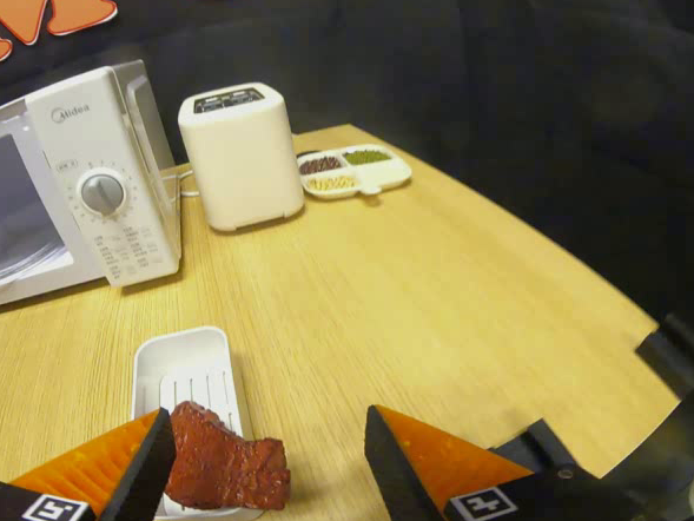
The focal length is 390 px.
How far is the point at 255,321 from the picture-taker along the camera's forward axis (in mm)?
316

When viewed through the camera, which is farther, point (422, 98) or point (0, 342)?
point (422, 98)

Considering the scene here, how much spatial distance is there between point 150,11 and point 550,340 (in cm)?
85.0

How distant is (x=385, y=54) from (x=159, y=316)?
2.486 feet

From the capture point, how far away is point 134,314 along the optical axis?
33.6 centimetres

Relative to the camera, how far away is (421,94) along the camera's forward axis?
0.81 meters

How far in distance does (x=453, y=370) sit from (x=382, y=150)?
449 millimetres

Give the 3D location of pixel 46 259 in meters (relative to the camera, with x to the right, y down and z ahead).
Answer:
(-0.340, -0.001, 0.345)

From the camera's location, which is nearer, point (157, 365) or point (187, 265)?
point (157, 365)

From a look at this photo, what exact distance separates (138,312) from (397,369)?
0.834 feet

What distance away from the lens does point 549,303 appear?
0.29 m

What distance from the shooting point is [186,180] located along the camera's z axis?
1.949 feet

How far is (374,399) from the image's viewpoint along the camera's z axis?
0.24 metres

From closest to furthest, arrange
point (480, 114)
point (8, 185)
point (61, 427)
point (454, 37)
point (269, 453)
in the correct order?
point (269, 453), point (61, 427), point (8, 185), point (454, 37), point (480, 114)

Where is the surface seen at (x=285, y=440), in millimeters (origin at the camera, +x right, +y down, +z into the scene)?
(-33, 128, 214)

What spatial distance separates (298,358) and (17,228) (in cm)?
46.9

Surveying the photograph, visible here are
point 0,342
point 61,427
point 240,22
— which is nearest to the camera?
point 61,427

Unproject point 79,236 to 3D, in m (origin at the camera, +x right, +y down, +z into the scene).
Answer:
(-0.263, -0.028, 0.316)

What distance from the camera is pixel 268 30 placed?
2.085 ft

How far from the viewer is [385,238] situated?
410 millimetres

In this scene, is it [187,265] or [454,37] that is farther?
[454,37]

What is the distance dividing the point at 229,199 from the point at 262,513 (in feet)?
1.15

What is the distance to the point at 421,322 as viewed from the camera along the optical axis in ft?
0.98
